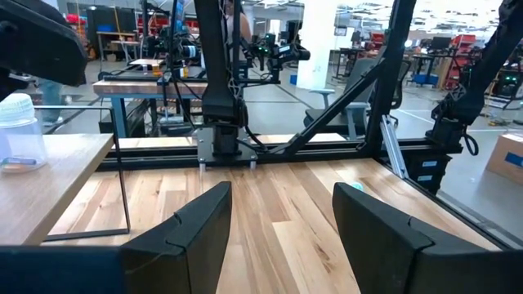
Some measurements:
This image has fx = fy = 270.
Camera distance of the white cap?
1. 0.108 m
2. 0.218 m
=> 2. 0.218 m
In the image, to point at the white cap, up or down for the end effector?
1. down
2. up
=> 2. up
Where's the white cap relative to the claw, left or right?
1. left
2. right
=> 1. left
